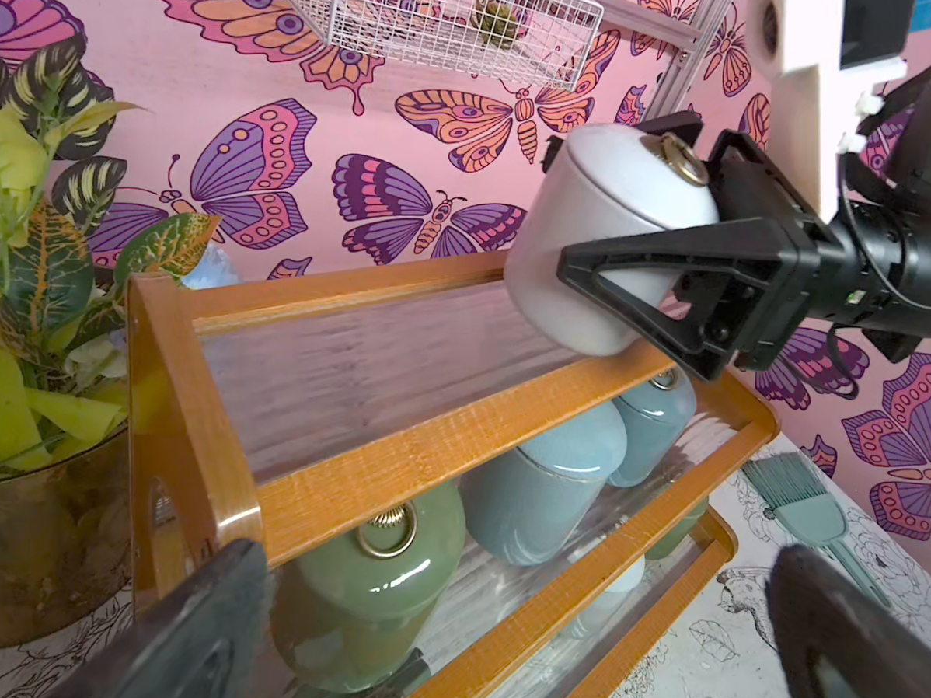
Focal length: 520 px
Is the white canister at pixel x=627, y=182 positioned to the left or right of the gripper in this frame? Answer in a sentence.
In this image, the white canister at pixel x=627, y=182 sits on the gripper's right.

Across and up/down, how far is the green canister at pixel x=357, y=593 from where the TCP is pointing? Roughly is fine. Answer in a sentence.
Centering the claw on the green canister at pixel x=357, y=593 means moving it 6 cm left and 10 cm down.

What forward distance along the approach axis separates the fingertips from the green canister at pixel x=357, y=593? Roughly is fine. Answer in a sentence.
Depth-wise, along the approach, the green canister at pixel x=357, y=593 lies in front of the fingers by 6 cm.

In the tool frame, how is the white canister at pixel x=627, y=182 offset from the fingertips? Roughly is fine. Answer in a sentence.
Measured from the fingertips in the gripper's frame, the white canister at pixel x=627, y=182 lies 4 cm right, 3 cm up and 13 cm forward.

